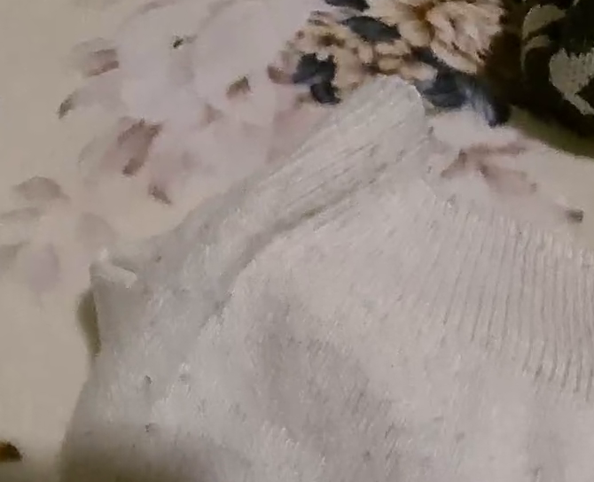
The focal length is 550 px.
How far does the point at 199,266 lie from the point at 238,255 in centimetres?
1.2

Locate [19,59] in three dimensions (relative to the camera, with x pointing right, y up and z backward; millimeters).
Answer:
(-138, 97, -239)

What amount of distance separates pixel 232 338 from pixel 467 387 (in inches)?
2.77

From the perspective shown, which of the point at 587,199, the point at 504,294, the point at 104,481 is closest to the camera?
the point at 104,481

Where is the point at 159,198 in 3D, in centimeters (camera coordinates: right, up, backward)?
(-5.0, 1.7, -19.7)

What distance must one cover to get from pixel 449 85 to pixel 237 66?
0.315 feet

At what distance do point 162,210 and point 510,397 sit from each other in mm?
134

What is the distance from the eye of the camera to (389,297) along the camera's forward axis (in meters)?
0.165

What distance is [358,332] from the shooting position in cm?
15.6

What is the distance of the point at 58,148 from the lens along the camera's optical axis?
209mm

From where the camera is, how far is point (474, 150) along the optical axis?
0.222 metres

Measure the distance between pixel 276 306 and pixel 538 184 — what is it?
0.425 ft

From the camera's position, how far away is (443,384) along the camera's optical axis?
5.89 inches

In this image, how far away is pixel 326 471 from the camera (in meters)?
0.136

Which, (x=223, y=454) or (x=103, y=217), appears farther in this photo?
(x=103, y=217)

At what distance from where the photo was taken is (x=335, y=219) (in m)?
0.178

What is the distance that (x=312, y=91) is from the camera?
229 mm

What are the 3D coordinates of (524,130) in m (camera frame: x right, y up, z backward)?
(0.102, 0.054, -0.233)

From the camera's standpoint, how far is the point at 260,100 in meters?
0.224

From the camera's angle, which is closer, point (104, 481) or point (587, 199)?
point (104, 481)

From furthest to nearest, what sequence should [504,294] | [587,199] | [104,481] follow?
[587,199] → [504,294] → [104,481]

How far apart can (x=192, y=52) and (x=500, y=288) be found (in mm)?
168

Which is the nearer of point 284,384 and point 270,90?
point 284,384
